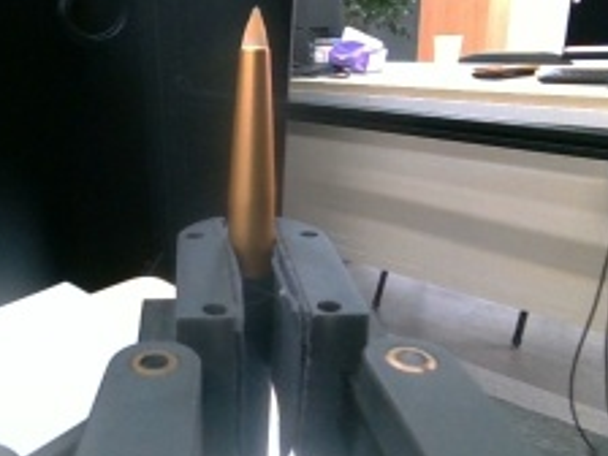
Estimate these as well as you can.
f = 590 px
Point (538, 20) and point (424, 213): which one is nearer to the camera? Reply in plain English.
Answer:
Out of point (538, 20) and point (424, 213), closest to the camera is point (424, 213).
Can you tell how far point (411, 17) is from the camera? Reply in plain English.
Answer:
From the viewpoint of this photo, point (411, 17) is 406 cm away.
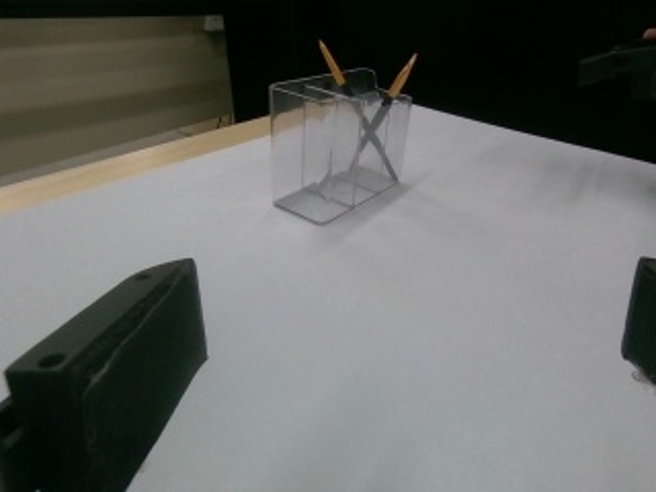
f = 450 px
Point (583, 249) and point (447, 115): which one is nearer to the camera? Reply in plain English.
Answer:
Out of point (583, 249) and point (447, 115), closest to the camera is point (583, 249).
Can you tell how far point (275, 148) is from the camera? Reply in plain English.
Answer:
From the viewpoint of this photo, point (275, 148) is 36 cm away.
